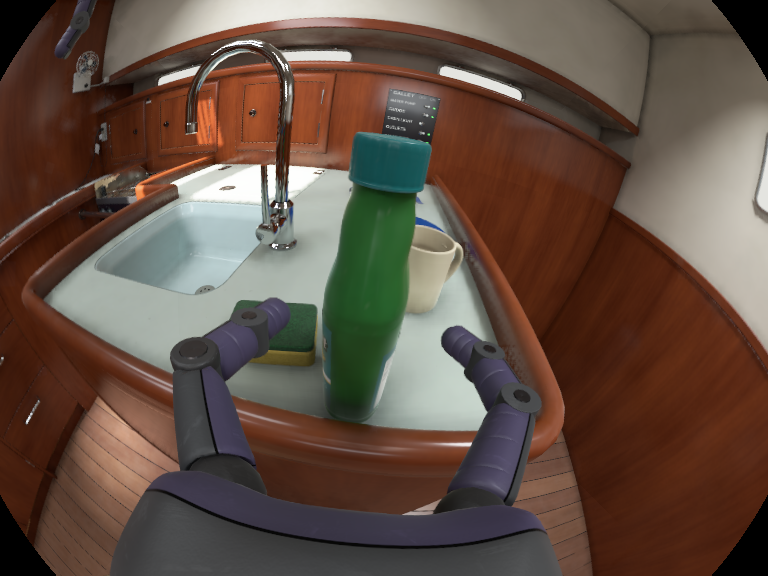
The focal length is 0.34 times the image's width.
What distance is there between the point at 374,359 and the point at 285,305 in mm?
61

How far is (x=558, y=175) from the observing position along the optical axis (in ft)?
3.077

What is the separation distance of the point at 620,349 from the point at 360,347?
1.344 meters

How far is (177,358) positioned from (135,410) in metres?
0.460

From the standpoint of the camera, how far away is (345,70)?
75.7 cm

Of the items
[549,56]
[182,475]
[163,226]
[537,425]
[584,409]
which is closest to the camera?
[182,475]

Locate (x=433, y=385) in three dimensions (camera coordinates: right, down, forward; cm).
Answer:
(5.2, 10.2, 25.8)

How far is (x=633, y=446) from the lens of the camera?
598mm

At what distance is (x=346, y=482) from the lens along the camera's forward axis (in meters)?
0.290

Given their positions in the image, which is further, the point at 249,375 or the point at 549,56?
the point at 549,56

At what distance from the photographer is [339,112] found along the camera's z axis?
0.867m

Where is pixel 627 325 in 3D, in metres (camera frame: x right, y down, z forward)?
(1.121, 0.173, 0.833)

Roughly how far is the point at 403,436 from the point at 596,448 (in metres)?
1.376

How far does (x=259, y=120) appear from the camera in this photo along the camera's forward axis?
34.08 inches

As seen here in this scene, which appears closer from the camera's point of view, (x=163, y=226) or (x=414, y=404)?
(x=414, y=404)

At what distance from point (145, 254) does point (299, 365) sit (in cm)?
55.0

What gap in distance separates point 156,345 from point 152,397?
0.360 ft

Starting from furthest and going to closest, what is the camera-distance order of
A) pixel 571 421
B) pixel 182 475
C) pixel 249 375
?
pixel 571 421, pixel 249 375, pixel 182 475

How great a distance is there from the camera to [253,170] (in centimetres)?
89.3

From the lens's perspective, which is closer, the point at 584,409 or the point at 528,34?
the point at 528,34

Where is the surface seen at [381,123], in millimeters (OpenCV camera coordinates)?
(-10, -644, 892)

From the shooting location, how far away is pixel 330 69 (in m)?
0.751

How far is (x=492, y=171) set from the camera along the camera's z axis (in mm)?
972
